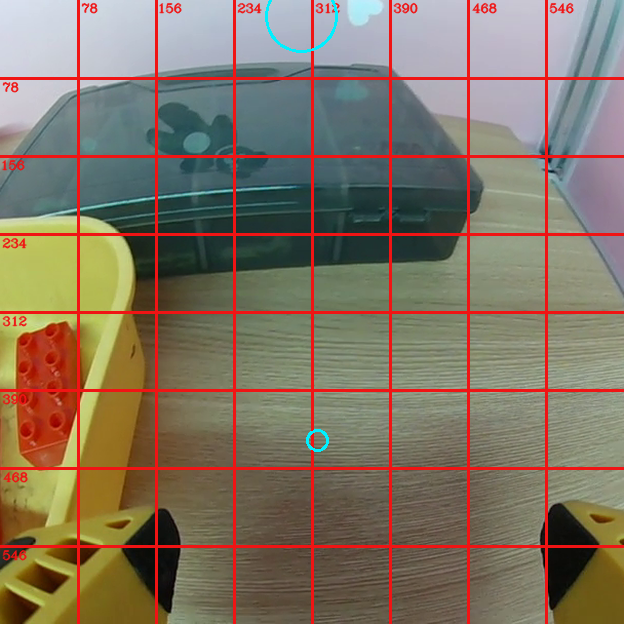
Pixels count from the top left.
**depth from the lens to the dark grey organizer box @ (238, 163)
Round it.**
20 cm

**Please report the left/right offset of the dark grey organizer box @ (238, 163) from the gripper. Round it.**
left by 6 cm

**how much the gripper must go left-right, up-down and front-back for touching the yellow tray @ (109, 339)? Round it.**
left by 8 cm / up by 3 cm / forward by 5 cm

